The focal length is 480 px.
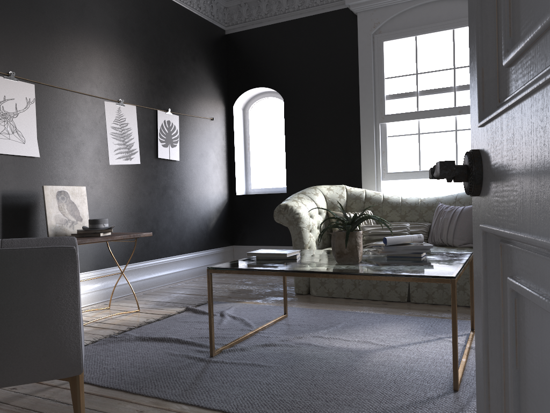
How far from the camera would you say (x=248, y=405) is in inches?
87.7

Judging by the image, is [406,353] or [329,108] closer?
[406,353]

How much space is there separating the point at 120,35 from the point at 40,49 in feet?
3.53

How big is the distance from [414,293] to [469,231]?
0.90 m

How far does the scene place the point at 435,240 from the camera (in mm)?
4867

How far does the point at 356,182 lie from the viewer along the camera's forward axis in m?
6.26

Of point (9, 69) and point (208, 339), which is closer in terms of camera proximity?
point (208, 339)

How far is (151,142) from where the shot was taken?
5.58 metres

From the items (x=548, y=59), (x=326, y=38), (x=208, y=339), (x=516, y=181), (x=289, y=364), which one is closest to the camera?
(x=548, y=59)

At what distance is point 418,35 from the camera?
574 centimetres

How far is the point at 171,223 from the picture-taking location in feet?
19.3

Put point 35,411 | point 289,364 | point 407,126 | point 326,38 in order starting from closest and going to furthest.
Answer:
point 35,411, point 289,364, point 407,126, point 326,38

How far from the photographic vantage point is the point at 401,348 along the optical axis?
299cm

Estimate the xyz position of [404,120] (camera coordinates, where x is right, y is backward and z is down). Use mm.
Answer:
(1586, -5848, -1176)

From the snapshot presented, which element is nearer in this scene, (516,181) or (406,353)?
(516,181)

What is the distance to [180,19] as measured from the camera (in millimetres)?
6118

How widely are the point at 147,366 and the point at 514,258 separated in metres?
2.55

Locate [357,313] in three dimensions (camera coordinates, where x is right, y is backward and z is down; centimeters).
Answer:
(69, -397, 81)

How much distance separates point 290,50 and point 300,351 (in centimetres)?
479

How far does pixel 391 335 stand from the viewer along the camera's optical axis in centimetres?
330

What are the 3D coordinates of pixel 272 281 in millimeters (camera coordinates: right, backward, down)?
(-36, -5747, 789)

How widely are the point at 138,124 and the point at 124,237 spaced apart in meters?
1.83

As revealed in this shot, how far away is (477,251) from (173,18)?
5987 mm
